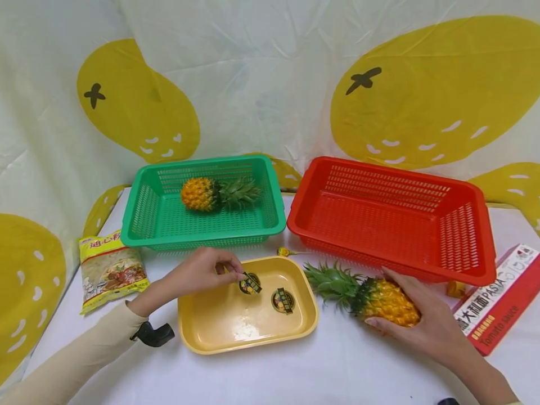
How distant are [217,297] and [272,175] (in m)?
0.329

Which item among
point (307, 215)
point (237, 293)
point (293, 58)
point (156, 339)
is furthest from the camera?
point (307, 215)

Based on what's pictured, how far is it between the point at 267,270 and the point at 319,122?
1.208 feet

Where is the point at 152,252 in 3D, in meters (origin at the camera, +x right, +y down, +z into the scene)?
(-0.279, 0.134, 0.592)

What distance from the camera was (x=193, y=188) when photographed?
61.9cm

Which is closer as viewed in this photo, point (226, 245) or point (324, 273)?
point (324, 273)

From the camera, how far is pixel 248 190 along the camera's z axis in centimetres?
63.6

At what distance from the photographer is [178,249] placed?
59.2 cm

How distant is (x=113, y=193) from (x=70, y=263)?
243mm

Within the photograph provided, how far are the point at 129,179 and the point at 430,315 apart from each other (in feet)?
2.568

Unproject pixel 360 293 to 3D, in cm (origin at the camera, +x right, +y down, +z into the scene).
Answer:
(15.4, 17.5, 48.8)

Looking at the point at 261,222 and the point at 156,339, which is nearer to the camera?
the point at 156,339

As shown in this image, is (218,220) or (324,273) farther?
(218,220)

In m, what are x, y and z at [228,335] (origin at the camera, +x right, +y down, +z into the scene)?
(-0.077, 0.275, 0.488)

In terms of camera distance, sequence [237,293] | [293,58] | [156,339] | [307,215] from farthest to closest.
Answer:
[307,215] > [237,293] > [293,58] > [156,339]

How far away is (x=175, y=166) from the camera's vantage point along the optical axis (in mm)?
672

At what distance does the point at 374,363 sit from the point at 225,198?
44.4 centimetres

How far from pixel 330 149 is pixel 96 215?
2.082ft

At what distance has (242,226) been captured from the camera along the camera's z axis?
0.656m

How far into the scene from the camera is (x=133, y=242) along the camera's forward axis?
51.8 cm

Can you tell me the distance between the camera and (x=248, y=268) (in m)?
0.556

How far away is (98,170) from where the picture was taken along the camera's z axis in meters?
0.621

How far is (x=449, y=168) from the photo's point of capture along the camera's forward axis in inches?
25.12
